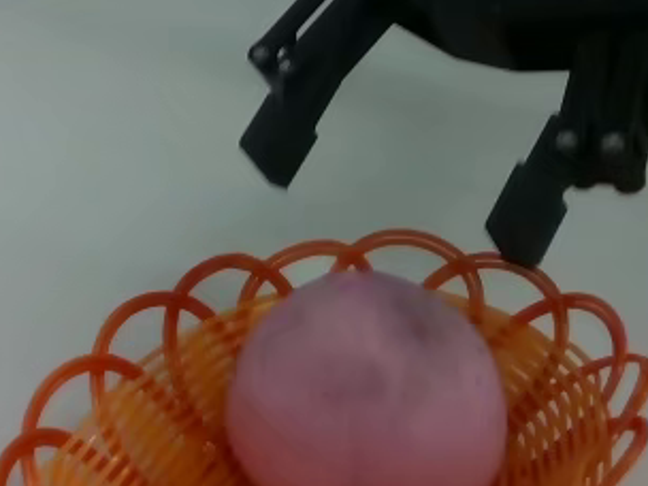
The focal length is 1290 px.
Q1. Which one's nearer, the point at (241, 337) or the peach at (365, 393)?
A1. The peach at (365, 393).

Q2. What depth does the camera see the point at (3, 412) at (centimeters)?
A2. Roughly 33.4 cm.

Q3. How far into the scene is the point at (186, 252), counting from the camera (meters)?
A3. Roughly 0.416 m.

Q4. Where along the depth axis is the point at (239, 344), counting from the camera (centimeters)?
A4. Roughly 32.2 cm.

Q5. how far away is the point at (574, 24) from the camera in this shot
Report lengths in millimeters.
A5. Roughly 280 mm.

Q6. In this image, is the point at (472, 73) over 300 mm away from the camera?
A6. Yes.

